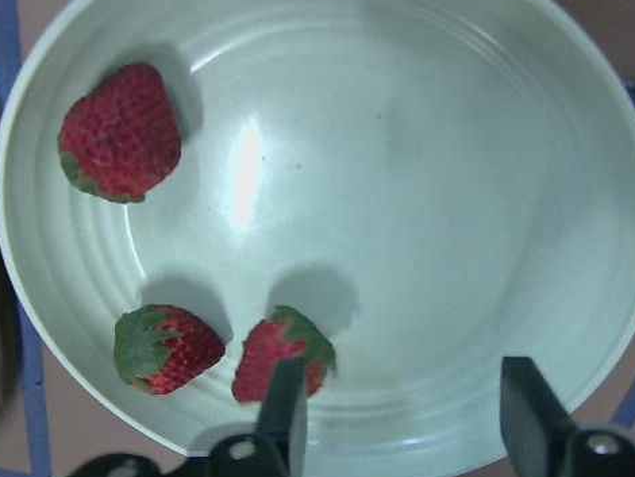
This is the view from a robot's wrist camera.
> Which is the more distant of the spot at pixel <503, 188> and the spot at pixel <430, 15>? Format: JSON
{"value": "spot at pixel <503, 188>"}
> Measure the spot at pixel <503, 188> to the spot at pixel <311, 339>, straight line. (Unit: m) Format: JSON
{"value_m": 0.082}
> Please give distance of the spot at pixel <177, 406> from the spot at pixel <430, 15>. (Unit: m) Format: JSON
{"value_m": 0.164}
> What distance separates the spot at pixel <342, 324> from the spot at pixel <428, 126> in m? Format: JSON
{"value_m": 0.079}
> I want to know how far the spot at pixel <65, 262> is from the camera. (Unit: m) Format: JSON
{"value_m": 0.209}
